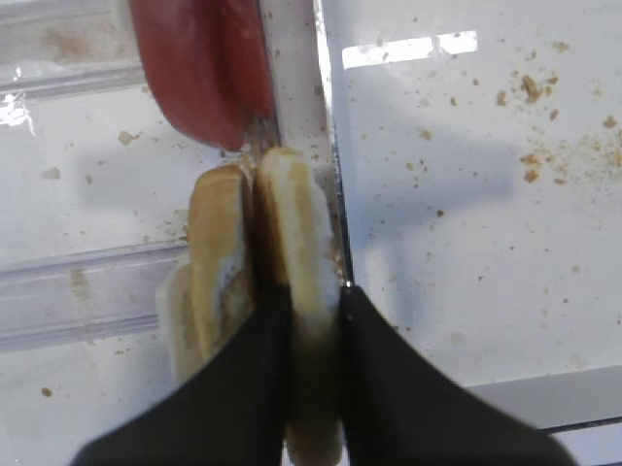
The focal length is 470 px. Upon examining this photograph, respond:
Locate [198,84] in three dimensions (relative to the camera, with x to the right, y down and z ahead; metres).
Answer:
(-0.032, -0.035, 0.134)

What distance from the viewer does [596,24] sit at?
0.632 feet

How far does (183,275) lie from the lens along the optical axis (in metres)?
0.14

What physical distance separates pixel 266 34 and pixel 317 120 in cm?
3.9

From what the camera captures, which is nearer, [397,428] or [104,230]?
[397,428]

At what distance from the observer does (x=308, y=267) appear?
4.22 inches

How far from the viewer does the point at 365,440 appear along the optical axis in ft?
0.25

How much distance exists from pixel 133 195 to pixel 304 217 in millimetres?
114

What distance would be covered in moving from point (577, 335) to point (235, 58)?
0.18m

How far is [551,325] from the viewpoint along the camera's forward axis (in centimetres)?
20.9

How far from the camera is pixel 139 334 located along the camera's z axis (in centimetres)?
20.6

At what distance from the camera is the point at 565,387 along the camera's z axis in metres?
0.21

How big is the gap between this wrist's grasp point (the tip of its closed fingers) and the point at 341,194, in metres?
0.08

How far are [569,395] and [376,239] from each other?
0.10 metres

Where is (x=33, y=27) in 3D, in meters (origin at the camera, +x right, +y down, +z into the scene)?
(-0.109, -0.072, 0.188)

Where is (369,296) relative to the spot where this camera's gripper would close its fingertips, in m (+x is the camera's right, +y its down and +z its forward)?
(0.024, 0.009, 0.084)

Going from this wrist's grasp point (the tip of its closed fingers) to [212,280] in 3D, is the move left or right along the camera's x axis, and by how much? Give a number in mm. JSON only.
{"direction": "left", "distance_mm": 25}

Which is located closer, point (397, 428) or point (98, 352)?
point (397, 428)

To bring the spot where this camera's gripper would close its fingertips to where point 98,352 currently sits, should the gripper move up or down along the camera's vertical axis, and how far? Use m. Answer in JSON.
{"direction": "down", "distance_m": 0.033}

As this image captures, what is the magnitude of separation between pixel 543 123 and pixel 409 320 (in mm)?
99

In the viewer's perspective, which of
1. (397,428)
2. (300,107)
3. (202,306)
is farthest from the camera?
(300,107)

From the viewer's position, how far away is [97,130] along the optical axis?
194 mm

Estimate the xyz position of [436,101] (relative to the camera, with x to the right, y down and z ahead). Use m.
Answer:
(0.051, -0.045, 0.195)

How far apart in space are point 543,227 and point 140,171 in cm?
17.1

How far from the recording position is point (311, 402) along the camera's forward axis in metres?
0.11

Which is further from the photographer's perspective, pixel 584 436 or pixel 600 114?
pixel 584 436

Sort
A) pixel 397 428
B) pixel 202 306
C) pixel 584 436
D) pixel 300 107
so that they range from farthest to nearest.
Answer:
pixel 584 436 → pixel 300 107 → pixel 202 306 → pixel 397 428
